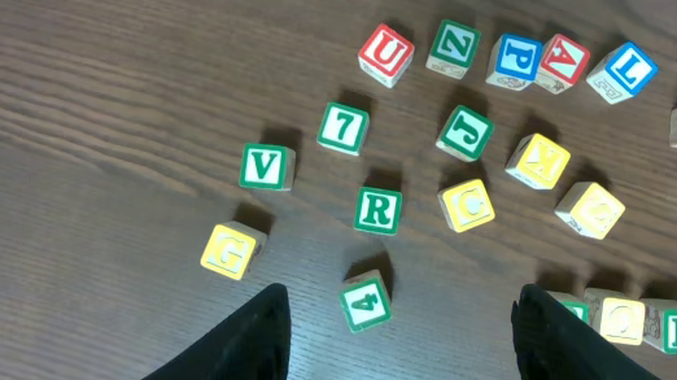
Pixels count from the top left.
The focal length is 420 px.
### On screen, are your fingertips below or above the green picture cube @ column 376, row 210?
Below.

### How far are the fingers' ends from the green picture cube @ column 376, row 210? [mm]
Around 195 millimetres.

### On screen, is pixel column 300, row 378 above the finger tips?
No.

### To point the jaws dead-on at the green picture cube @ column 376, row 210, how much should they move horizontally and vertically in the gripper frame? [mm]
Left by 15 millimetres, down by 87 millimetres.

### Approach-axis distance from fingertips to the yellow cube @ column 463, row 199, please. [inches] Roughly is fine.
Around 7 inches.

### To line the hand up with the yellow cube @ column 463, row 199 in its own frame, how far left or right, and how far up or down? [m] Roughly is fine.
Right by 0.05 metres, down by 0.08 metres.

